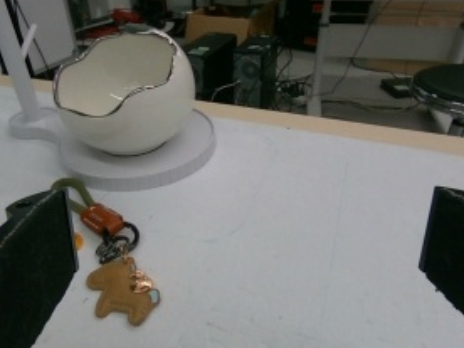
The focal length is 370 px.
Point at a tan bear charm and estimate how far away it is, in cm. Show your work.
Pixel: (130, 295)
Endpoints: (96, 314), (143, 274)
Apparent size = √((143 - 96)² + (314 - 274)²) = 62 px
Actual size ≈ 3.9 cm
Depth = focal length · actual size / apparent size = 370 · 3.9 / 62 = 23.3 cm
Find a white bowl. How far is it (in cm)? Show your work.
Pixel: (135, 115)
Endpoints: (59, 111), (193, 78)
Apparent size = √((193 - 59)² + (111 - 78)²) = 138 px
Actual size ≈ 12.3 cm
Depth = focal length · actual size / apparent size = 370 · 12.3 / 138 = 33.0 cm
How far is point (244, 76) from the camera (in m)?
1.72
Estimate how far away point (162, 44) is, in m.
0.35
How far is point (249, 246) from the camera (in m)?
0.28
